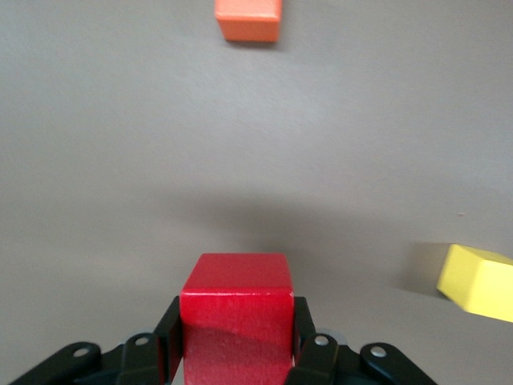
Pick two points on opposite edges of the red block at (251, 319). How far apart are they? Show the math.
True span ≈ 5.0 cm
Endpoints: (180, 319), (293, 319)
Apparent span = 293 - 180 = 113 px
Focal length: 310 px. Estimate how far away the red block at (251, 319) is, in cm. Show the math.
Distance = focal length × true span / apparent span = 310 × 5.0 / 113 = 13.7 cm
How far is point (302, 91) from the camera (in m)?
0.288
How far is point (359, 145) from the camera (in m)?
0.294
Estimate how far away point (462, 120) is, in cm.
28.8
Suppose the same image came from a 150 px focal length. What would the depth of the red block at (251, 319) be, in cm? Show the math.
Distance = focal length × true span / apparent span = 150 × 5.0 / 113 = 6.6 cm
